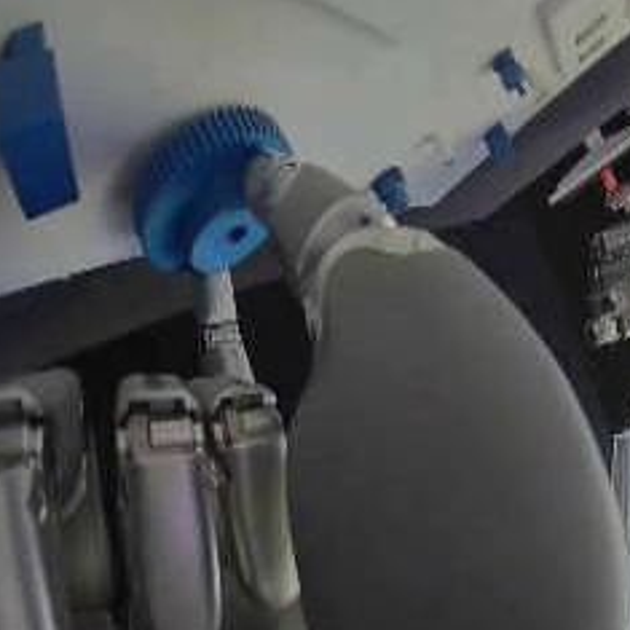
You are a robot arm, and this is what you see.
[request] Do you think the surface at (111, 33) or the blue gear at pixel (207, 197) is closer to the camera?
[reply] The surface at (111, 33).
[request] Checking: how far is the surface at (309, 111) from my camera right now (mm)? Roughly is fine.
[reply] 132 millimeters.
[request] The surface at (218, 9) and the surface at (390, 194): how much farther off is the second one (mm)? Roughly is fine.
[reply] 148 millimeters.
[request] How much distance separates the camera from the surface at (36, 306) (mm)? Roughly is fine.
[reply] 137 millimeters.
